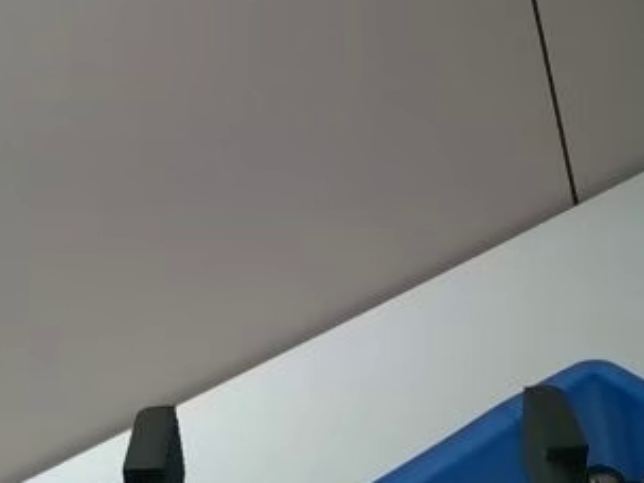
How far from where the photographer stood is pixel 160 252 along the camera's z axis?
54.0 cm

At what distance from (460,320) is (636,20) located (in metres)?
0.28

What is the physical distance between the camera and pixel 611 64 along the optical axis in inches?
25.58

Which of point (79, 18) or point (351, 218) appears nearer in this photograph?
point (79, 18)

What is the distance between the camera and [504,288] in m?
0.59

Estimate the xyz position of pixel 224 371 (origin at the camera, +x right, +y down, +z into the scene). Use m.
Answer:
(-0.067, 0.087, 0.584)

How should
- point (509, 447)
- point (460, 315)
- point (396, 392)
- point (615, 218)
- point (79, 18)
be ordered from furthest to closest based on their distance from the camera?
1. point (615, 218)
2. point (460, 315)
3. point (396, 392)
4. point (79, 18)
5. point (509, 447)

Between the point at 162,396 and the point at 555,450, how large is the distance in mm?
441

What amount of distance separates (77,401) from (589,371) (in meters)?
0.33

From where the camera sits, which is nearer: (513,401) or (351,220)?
(513,401)

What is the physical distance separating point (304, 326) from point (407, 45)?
20.9cm

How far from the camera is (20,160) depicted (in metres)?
0.49

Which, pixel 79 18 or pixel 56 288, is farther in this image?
pixel 56 288

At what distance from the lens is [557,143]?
652 mm

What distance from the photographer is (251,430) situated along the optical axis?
0.52m

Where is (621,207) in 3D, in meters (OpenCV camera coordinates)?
(0.229, -0.027, 0.646)

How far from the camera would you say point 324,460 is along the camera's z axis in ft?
1.57

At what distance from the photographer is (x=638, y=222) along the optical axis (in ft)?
2.03

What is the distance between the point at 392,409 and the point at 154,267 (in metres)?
0.17

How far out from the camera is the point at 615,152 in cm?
67.6

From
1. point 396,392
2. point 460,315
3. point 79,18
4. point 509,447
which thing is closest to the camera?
point 509,447

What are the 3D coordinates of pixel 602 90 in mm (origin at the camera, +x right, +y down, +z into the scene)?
(221, -119, 653)

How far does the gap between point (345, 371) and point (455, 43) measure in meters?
0.24
